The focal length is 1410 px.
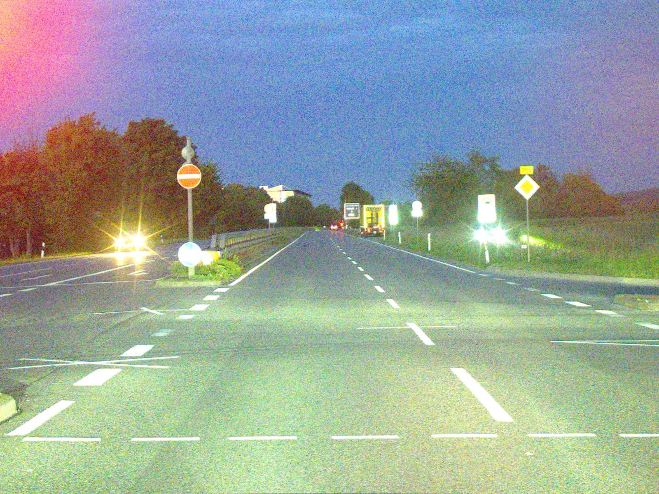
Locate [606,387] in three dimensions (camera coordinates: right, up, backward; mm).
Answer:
(2612, -1320, -13341)

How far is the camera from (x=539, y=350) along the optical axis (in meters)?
17.2

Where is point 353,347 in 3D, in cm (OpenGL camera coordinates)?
(30, -124, -1752)

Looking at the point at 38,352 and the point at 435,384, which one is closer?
the point at 435,384

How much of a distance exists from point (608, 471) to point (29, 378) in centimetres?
688

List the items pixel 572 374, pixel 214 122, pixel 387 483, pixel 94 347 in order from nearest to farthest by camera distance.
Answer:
pixel 387 483
pixel 572 374
pixel 94 347
pixel 214 122

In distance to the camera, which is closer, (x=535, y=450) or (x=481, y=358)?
(x=535, y=450)

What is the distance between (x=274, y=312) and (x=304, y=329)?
3.90 meters

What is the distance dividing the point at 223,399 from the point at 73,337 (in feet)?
24.1

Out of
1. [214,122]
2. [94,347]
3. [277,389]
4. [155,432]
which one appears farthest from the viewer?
[214,122]

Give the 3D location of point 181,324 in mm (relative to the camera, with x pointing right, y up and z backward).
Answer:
(-2271, -1182, -21554)

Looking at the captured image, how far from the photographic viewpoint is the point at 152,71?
34.8 m

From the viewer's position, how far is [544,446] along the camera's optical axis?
383 inches

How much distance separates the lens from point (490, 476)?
8555 millimetres

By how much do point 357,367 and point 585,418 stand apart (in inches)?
171

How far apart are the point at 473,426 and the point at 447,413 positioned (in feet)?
2.90

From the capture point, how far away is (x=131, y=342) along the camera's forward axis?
18259 millimetres

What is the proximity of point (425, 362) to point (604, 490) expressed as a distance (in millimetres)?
7635

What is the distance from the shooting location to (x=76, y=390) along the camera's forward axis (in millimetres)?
12903

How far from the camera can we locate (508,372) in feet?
47.9

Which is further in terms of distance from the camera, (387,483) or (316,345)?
(316,345)

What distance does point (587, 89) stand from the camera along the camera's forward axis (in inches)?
1792

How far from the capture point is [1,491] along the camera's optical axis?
8.12 m
